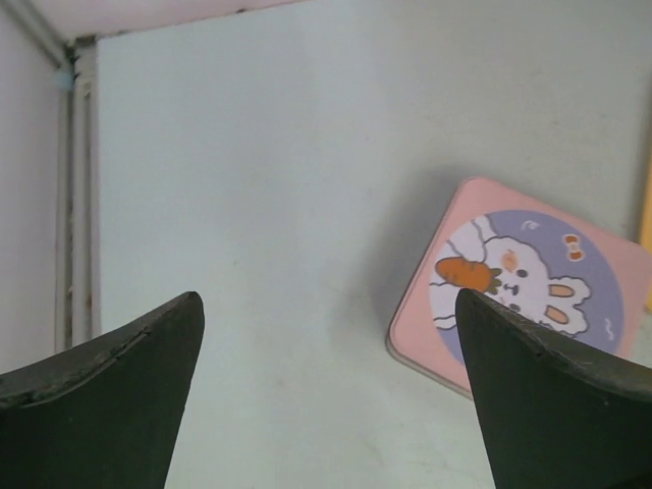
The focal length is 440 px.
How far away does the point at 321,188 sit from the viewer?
48.0 centimetres

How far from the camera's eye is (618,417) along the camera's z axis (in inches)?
2.49

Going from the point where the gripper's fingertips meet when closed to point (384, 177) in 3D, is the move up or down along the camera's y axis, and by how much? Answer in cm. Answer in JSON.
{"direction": "up", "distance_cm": 9.1}

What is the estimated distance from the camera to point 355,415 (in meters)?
0.40

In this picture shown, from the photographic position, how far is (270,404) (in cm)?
40.8

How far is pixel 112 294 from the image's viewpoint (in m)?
0.45

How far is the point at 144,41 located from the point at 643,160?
2.007ft

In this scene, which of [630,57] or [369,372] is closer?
[369,372]

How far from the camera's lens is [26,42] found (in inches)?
20.46

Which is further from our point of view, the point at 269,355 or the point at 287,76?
the point at 287,76

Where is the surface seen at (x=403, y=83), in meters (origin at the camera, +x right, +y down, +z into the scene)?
(0.093, -0.192, 0.519)

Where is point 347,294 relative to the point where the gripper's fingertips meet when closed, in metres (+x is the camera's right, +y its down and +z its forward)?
(0.022, 0.032, 0.289)

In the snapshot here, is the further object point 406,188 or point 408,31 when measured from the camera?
point 408,31

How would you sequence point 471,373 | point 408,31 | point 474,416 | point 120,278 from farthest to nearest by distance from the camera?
point 408,31 > point 120,278 > point 474,416 > point 471,373

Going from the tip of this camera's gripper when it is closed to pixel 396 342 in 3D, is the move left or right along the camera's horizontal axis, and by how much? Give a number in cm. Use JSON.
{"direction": "right", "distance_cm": 5.9}

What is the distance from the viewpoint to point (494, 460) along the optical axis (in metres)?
0.11

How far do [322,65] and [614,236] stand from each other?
0.37m

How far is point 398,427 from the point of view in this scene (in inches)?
15.56

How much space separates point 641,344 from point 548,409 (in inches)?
16.35

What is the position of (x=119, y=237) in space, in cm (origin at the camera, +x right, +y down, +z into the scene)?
(-22.2, -0.7, 47.4)

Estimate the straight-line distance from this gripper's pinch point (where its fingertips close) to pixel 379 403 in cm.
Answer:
28.9

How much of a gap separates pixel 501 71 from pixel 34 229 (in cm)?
55.8

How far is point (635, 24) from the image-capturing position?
528 mm

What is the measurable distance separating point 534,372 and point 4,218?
19.62 inches

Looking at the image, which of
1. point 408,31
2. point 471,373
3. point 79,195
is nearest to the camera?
point 471,373

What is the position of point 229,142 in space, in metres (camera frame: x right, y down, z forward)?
(-0.111, -0.118, 0.506)

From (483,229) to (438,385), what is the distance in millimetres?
150
